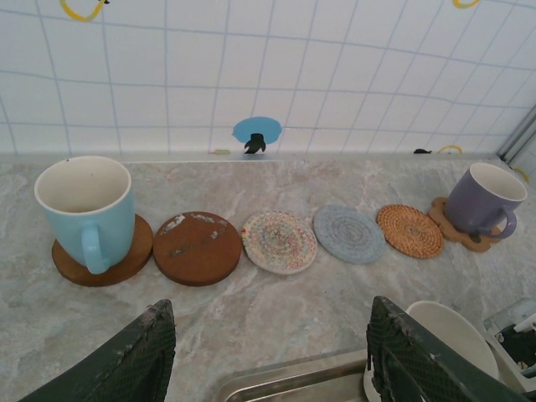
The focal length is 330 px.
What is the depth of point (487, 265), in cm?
49.5
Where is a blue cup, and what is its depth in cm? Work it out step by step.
Pixel: (85, 196)
Edge pixels: (69, 159), (120, 261)
Apparent span = sqrt((120 - 69)**2 + (261 - 159)**2) = 114 px
Physical span ~ 11.9 cm
Depth = focal length * physical span / apparent span = 330 * 11.9 / 114 = 34.4 cm
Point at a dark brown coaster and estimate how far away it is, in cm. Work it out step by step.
Pixel: (198, 246)
Edge pixels: (154, 249), (240, 249)
Apparent span = 240 - 154 = 86 px
Physical span ~ 10.5 cm
Depth = focal length * physical span / apparent span = 330 * 10.5 / 86 = 40.3 cm
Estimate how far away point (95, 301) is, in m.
0.348
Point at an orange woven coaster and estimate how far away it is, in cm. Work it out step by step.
Pixel: (408, 229)
Edge pixels: (379, 213), (441, 249)
Apparent span = sqrt((441 - 379)**2 + (249 - 213)**2) = 72 px
Physical span ~ 10.5 cm
Depth = focal length * physical span / apparent span = 330 * 10.5 / 72 = 48.1 cm
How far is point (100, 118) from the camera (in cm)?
50.3
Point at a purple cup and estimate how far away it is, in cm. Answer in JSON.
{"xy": [487, 196], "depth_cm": 47.4}
